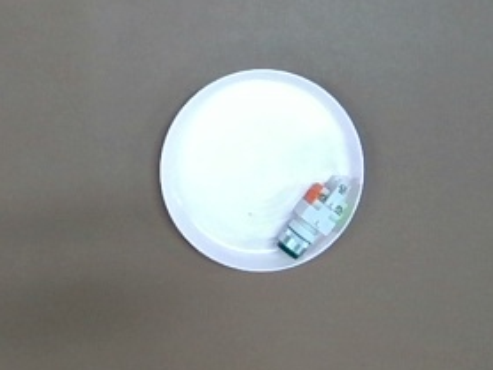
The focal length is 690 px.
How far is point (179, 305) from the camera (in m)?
0.651
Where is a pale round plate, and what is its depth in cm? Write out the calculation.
Location: (261, 135)
Endpoints: (160, 170), (362, 170)
Size in pixels = 362 - 160 = 202 px
Physical size ≈ 18.4 cm
Depth = focal length * physical size / size in pixels = 690 * 18.4 / 202 = 62.9 cm
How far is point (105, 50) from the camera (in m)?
0.633
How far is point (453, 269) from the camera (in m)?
0.644
